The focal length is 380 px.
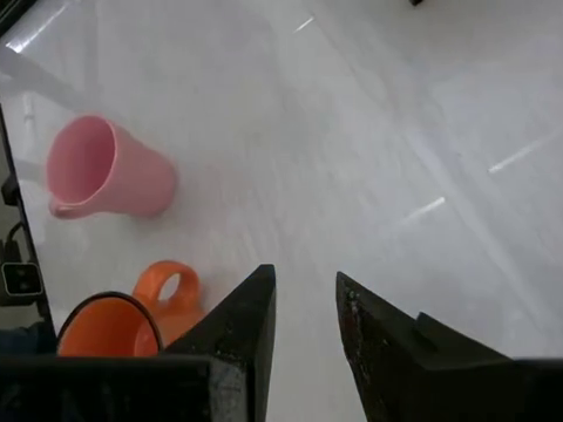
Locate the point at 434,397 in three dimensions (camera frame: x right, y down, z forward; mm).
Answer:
(22, 27, 55)

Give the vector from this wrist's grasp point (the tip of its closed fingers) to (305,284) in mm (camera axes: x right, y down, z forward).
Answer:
(15, 46, 228)

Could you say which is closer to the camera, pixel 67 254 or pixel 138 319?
pixel 138 319

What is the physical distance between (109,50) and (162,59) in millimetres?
97

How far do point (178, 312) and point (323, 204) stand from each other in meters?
0.16

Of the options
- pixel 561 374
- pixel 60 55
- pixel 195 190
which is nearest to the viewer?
pixel 561 374

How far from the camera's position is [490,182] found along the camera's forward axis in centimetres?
30.0

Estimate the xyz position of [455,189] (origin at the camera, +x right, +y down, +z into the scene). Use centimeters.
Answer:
(13.8, -1.7, 30.8)

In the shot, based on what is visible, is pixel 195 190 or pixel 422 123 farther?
pixel 195 190

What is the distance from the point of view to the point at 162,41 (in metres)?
0.46

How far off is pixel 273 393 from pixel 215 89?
31.3 centimetres

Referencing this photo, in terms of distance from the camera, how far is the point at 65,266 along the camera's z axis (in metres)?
0.45

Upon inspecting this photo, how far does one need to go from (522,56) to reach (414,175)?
0.12 meters

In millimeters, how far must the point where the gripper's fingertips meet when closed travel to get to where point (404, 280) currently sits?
223

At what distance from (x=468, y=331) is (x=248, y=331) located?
0.27 meters

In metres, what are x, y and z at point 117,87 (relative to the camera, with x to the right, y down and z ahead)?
(-0.210, -0.158, 0.475)

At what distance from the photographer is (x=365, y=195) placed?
0.33 metres

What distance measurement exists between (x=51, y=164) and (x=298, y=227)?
0.793 feet

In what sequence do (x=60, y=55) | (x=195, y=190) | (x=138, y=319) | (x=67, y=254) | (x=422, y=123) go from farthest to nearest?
1. (x=60, y=55)
2. (x=67, y=254)
3. (x=195, y=190)
4. (x=138, y=319)
5. (x=422, y=123)

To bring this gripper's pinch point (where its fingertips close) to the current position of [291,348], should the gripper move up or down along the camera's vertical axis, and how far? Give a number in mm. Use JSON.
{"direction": "down", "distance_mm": 101}

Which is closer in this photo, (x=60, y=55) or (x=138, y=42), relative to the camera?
(x=138, y=42)

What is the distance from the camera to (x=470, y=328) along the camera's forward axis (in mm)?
286

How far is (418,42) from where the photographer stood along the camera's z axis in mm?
342

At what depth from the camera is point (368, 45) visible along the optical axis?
36.0 centimetres

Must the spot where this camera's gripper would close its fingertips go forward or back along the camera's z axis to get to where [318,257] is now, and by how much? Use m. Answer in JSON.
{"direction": "forward", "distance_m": 0.229}

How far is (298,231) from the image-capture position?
350 mm

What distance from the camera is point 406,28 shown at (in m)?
0.35
